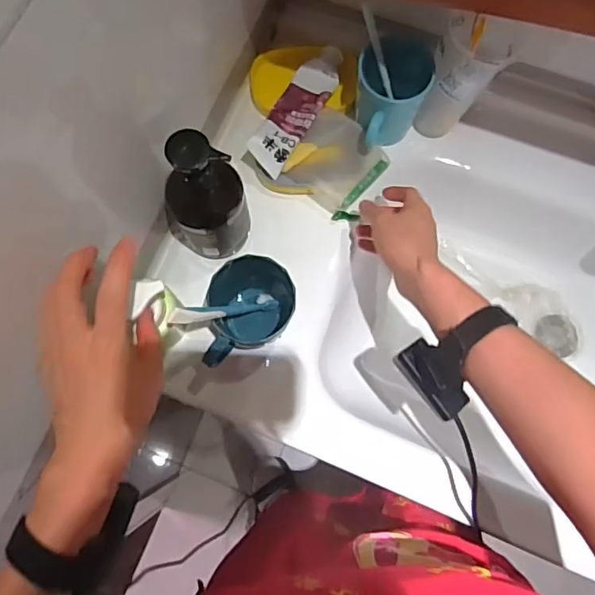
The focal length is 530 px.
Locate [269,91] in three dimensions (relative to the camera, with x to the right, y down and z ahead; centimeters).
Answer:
(-3.5, -26.3, 63.8)

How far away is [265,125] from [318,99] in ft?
0.259

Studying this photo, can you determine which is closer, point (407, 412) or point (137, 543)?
point (407, 412)

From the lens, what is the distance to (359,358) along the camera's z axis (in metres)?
0.704

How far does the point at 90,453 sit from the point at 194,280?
270 millimetres

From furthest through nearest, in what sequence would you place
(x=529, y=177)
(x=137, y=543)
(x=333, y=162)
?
(x=137, y=543) → (x=529, y=177) → (x=333, y=162)

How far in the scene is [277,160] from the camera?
0.598m

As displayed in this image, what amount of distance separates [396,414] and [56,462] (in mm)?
406

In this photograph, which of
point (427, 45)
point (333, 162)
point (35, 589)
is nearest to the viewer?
point (35, 589)

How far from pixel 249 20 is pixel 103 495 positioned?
50.4cm

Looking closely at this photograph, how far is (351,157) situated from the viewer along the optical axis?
0.617 m

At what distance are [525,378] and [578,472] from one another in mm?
66

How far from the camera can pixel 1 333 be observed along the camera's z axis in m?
0.593

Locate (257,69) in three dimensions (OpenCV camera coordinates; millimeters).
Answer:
(-52, -297, 648)

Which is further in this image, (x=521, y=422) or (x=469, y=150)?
(x=469, y=150)

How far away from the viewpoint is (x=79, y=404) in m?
0.386

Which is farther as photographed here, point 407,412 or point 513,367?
point 407,412

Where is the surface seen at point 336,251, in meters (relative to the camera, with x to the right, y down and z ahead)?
(0.046, -0.059, 0.630)

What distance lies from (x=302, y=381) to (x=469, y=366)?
8.61 inches

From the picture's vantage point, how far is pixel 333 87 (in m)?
0.631

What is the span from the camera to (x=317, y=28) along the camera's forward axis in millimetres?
656

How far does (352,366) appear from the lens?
2.260ft

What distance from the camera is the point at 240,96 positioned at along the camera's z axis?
0.647 metres
